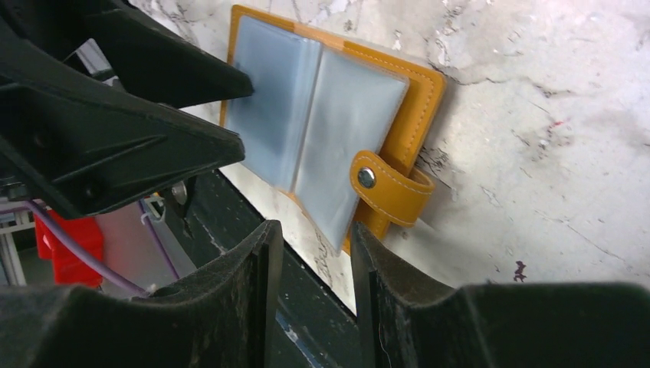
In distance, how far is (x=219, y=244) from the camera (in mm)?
308

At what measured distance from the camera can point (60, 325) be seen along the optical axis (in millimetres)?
32

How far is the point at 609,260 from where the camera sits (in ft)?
0.376

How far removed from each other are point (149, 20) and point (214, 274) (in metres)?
0.170

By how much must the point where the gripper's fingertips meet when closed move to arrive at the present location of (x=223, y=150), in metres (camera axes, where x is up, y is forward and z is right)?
(0.036, 0.012, -0.045)

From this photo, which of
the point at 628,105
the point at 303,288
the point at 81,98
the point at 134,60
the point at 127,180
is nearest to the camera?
the point at 628,105

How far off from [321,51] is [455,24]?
0.229ft

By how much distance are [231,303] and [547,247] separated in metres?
0.119

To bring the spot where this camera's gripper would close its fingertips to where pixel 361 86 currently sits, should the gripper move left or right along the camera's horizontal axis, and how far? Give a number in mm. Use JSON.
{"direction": "right", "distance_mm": 22}

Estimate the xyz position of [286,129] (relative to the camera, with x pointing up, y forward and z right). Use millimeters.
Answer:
(34, 204, -25)

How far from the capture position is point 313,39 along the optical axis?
0.587 ft

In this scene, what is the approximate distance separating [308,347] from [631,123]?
23.0 centimetres

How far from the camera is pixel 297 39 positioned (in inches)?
7.16

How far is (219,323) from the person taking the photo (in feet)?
0.215

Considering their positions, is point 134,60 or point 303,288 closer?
point 134,60

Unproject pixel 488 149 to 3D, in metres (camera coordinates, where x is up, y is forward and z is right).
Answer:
(0.015, 0.135, 0.066)

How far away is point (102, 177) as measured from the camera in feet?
0.512

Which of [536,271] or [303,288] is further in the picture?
[303,288]

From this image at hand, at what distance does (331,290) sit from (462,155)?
0.417ft

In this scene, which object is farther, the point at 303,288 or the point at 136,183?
the point at 303,288

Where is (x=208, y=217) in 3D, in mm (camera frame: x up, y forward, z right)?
(-30, 316, -113)

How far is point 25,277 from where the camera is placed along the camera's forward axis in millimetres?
1825

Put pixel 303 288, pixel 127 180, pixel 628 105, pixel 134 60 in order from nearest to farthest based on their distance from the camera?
pixel 628 105, pixel 127 180, pixel 134 60, pixel 303 288

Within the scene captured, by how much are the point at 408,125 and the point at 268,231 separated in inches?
2.96

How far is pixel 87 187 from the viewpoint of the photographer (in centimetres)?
15.4

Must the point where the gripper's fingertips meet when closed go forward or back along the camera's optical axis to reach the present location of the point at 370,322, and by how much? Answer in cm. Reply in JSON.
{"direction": "back", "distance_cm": 6.9}

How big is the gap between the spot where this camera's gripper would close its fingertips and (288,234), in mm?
93
